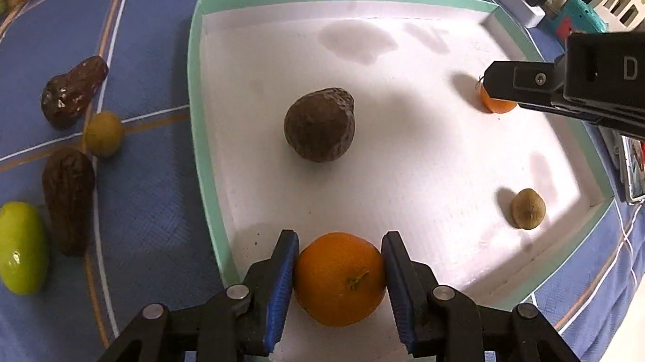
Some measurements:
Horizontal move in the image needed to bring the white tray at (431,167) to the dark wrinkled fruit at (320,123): left.
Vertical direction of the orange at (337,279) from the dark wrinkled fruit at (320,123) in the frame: down
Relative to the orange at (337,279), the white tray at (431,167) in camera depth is farther.
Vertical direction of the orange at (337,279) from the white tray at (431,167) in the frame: down
